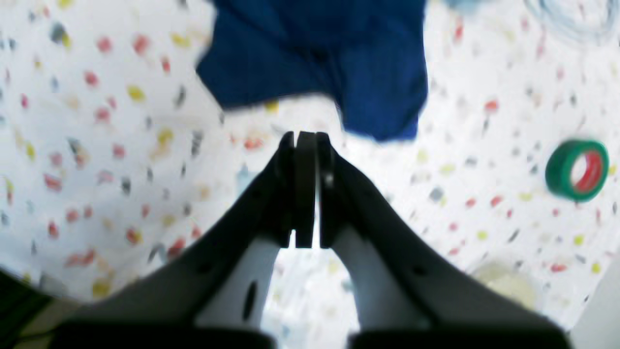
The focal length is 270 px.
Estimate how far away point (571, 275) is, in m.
0.256
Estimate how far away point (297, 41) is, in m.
0.187
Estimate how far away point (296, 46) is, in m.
0.188
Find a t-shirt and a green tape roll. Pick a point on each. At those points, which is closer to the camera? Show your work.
T-shirt: pixel (329, 53), depth ~ 19.1 cm
Green tape roll: pixel (577, 169), depth ~ 23.3 cm
Depths: 19.1 < 23.3
Answer: t-shirt
